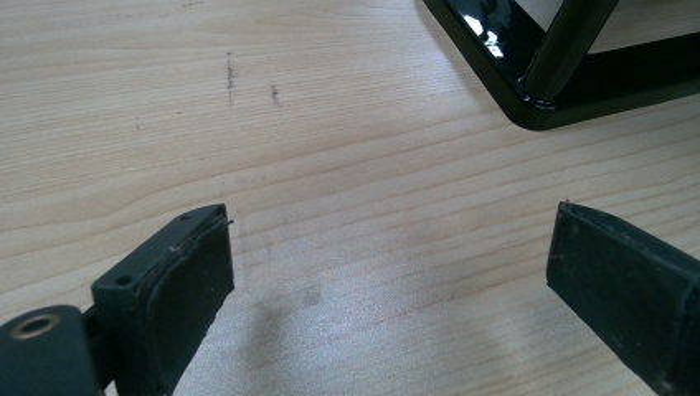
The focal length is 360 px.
Which is nearer to us in this shot, the surface at (681, 75) or the surface at (307, 20)? Tell me briefly.
=> The surface at (681, 75), by the look of it.
For the surface at (294, 375) and the surface at (113, 271), how much farther from the camera is the first, in m? Answer in a sentence.
=> I'd say 0.047 metres.
The surface at (71, 213) is how far from the surface at (397, 162), in m? Tell me briefly.
=> Around 0.130 metres, point to point.
Now find how far the surface at (307, 20) is from the surface at (681, 75). Measure in m. Tell me briefly.
=> Approximately 0.188 metres.
Taking 0.1 metres as the threshold, is the surface at (71, 213) beyond it from the camera?
=> yep
Tell me the distance from the camera to the surface at (397, 162). Measure in m. Tell me briefly.
=> Maybe 0.151 metres.
